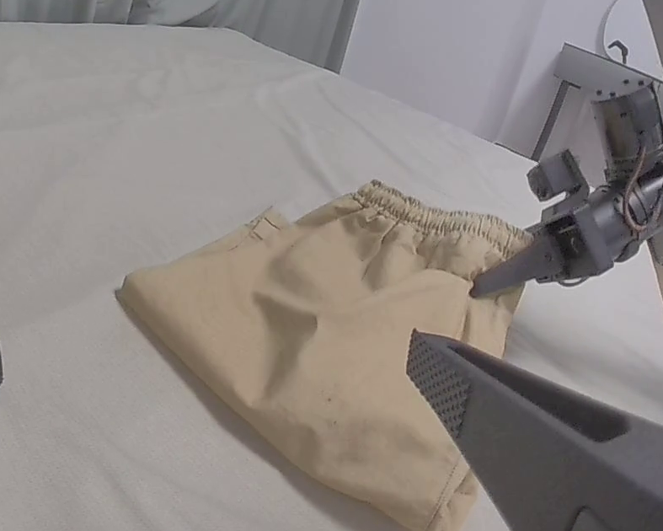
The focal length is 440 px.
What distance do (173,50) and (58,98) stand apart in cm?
53.2

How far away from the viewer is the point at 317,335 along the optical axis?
0.970 ft

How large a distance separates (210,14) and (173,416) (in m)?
1.49

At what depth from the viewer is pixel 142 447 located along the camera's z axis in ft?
0.78

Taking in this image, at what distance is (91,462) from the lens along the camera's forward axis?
215 mm

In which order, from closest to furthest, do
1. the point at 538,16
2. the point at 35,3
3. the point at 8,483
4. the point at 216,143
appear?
the point at 8,483, the point at 216,143, the point at 35,3, the point at 538,16

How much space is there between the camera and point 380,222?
0.42 m

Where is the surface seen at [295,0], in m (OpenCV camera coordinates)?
(-0.104, -1.091, 1.620)

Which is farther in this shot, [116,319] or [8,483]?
[116,319]

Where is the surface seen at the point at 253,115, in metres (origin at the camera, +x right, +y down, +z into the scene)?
(-0.129, -0.258, 0.726)

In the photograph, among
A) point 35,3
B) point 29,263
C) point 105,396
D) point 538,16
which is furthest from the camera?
point 538,16

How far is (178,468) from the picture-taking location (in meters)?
0.24

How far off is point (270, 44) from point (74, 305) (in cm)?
172.5

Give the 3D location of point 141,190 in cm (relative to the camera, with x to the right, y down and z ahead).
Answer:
(-19.4, -7.2, 42.2)

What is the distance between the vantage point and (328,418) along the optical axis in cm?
26.1

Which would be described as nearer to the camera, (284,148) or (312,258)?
(312,258)

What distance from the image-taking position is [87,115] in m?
0.51

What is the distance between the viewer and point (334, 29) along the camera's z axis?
1971 mm

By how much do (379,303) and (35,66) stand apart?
70.1 centimetres

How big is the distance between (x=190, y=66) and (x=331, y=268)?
28.95 inches

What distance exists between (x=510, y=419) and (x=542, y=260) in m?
0.33

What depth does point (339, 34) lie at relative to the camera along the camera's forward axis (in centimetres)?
198.4

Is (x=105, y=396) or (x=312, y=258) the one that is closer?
(x=105, y=396)
